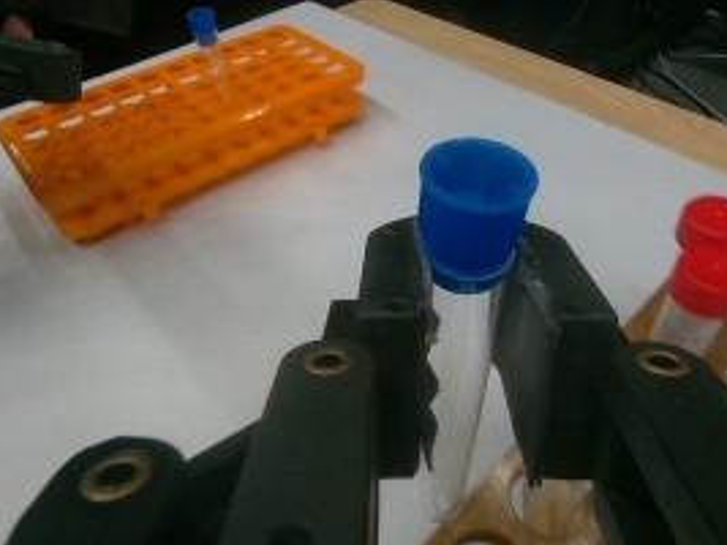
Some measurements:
Q: Which would take less wrapping paper to cover completely, the red cap located at (714, 273) or the orange rack located at (159, 134)?
A: the red cap
Q: Which of the orange rack located at (159, 134) or the red cap located at (714, 273) would throw a shadow covering less area if both stood equally far from a single light?
A: the red cap
